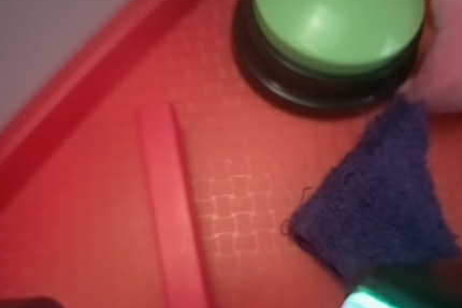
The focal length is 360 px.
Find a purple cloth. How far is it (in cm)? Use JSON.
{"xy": [377, 202], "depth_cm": 13.9}
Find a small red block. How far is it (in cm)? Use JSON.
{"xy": [176, 228], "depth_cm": 13.0}
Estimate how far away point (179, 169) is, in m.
0.135
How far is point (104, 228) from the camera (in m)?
0.157
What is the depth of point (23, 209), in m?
0.160
